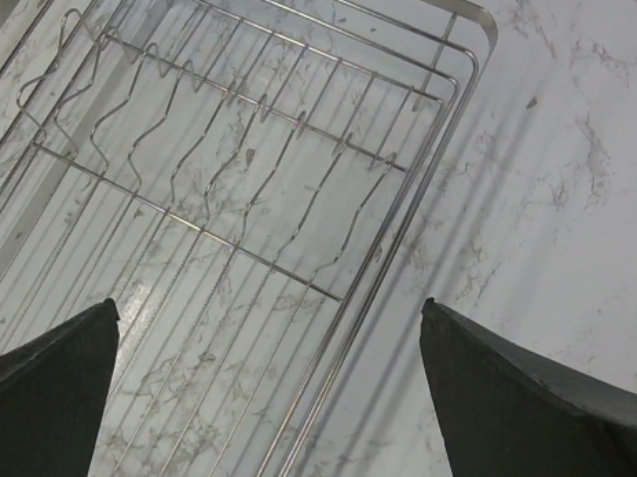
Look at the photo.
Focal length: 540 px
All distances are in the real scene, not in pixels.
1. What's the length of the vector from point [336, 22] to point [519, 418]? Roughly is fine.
Roughly 0.42 m
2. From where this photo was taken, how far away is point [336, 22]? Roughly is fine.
Roughly 0.46 m
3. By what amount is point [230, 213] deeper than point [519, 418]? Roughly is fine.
Roughly 0.33 m
